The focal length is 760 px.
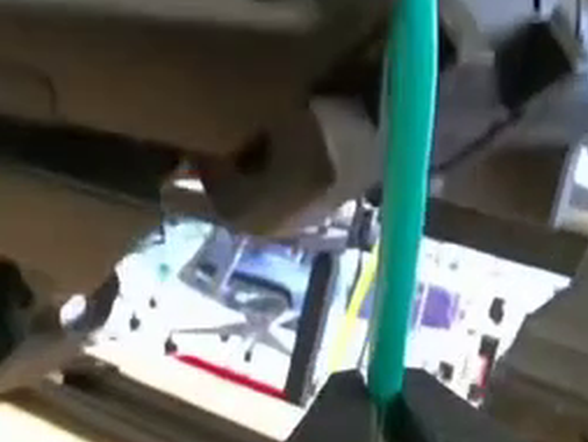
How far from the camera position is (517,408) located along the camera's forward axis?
0.37 m

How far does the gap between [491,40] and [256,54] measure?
62 millimetres

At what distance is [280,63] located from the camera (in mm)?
72

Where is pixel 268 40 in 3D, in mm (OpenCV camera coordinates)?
(-2, -16, 70)

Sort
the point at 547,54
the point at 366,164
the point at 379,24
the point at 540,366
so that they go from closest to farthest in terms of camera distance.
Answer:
1. the point at 379,24
2. the point at 366,164
3. the point at 547,54
4. the point at 540,366

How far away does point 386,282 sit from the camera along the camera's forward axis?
0.304 feet

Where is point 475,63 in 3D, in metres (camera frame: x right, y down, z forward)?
(0.026, -0.022, 0.109)

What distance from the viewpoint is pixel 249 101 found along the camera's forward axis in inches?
2.97

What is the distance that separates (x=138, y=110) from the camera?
0.07 m

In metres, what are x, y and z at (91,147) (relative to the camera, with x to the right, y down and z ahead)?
(-0.022, -0.008, 0.085)

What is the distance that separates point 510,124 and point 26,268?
0.09m

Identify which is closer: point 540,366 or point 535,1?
point 535,1

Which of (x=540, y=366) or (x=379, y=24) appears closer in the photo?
(x=379, y=24)

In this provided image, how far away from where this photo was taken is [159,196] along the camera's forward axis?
0.296ft

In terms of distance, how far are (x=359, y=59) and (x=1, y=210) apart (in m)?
0.04

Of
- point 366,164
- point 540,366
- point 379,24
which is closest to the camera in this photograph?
point 379,24

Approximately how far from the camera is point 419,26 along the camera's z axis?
0.252ft

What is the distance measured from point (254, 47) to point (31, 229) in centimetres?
3.6

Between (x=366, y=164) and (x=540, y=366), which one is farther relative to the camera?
(x=540, y=366)

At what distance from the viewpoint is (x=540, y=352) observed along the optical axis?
1.212 ft

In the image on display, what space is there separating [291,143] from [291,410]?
1.796 feet

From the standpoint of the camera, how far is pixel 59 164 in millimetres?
81
